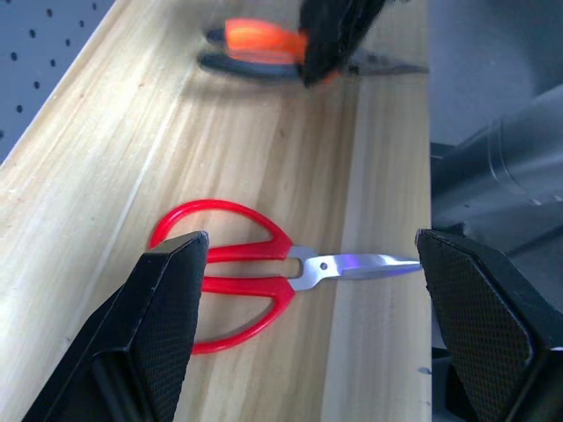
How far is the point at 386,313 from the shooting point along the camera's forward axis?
0.193 m

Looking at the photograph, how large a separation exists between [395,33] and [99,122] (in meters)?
0.256

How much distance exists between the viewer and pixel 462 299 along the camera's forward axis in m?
0.078

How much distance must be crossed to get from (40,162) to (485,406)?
0.275m

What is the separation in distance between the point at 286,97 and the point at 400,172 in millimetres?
103

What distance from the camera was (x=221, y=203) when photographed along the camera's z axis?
21.8 cm

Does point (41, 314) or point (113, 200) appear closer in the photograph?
point (41, 314)

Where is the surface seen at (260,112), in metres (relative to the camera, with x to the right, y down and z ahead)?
(-0.015, -0.076, 0.259)

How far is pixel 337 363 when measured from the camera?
0.596 ft

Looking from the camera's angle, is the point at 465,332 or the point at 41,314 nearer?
the point at 465,332

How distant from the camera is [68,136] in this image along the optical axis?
9.66 inches

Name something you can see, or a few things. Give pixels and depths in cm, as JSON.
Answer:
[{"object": "scissors", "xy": [255, 287], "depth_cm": 19.5}]

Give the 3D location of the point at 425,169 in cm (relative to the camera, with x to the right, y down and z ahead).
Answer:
(10.0, -3.1, 23.9)

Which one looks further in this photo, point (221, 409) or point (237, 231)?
point (237, 231)

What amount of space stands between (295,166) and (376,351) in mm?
125

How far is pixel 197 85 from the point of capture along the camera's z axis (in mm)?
270

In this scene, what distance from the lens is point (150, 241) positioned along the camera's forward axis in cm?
20.6

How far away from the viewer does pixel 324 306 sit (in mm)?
195
